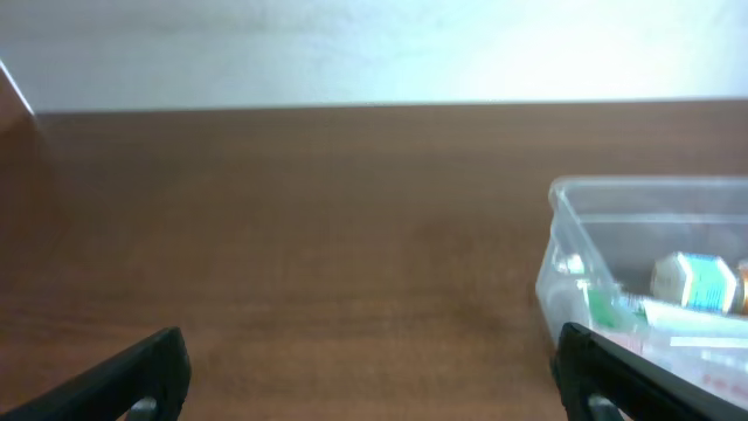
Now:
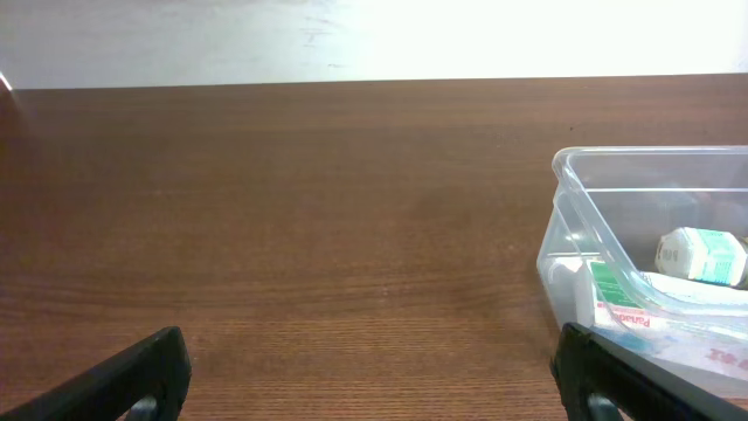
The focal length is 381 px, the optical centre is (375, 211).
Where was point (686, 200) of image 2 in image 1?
[678, 229]
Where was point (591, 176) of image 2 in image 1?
[586, 205]
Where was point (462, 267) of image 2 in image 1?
[463, 290]
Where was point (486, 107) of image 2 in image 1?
[487, 132]
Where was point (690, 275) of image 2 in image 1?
[683, 300]
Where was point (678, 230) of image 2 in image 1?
[671, 258]
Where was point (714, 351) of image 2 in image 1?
[706, 376]
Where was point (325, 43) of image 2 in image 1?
[331, 70]
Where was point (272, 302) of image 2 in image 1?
[280, 323]
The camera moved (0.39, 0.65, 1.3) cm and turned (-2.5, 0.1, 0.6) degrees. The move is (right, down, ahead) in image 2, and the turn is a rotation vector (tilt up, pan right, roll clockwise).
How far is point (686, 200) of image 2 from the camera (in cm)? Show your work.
In image 1: (678, 229)
Lens distortion: small
Without the rotation = (678, 229) rotated by (2.5, -0.1, -0.6) degrees = (677, 209)
Parallax in x = 677 − 686 = -9 px, too small to triangulate
Estimated depth ≈ 27.7 cm
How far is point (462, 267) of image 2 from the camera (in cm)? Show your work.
In image 1: (463, 290)
Lens distortion: small
Without the rotation = (463, 290) rotated by (2.5, -0.1, -0.6) degrees = (462, 272)
Parallax in y = 272 − 267 = 5 px, too small to triangulate
Estimated depth ≈ 31.0 cm
